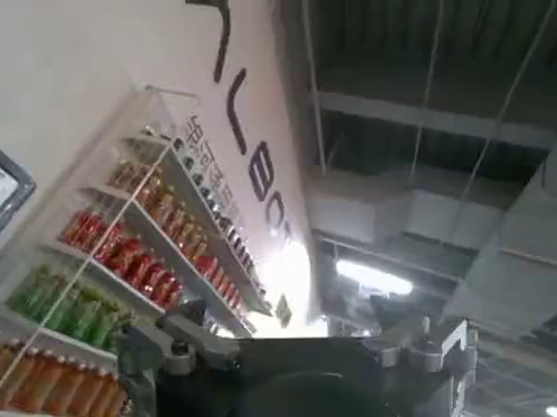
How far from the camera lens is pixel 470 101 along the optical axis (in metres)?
3.342

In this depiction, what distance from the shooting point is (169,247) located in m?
2.061

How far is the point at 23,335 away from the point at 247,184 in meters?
2.315

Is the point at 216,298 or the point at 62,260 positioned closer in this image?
the point at 62,260

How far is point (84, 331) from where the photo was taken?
5.541 ft

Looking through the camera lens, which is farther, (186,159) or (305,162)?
(305,162)

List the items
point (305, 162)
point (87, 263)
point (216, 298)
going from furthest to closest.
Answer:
point (305, 162)
point (216, 298)
point (87, 263)

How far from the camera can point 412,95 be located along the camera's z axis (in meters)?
3.528

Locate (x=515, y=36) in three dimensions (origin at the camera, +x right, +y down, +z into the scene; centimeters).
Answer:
(198.5, -143.6, 316.4)

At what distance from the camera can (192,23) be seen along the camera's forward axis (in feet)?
7.292

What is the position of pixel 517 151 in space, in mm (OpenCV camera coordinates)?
(2554, -609, 4017)

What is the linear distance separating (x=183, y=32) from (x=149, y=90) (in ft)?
1.569

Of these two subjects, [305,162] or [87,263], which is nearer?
[87,263]

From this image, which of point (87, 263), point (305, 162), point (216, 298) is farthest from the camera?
point (305, 162)

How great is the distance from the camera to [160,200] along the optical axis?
6.274 feet

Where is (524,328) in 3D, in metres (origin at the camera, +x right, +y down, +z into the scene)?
(3.758, 1.826, 5.685)

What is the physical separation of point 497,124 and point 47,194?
3367 mm

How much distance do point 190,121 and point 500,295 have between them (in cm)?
490.3

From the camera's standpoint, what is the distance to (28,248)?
159.6 centimetres

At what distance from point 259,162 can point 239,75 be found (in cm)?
96.4

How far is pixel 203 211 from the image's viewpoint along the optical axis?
7.505ft

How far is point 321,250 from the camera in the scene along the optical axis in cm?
694.6

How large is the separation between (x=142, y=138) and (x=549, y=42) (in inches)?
130.84
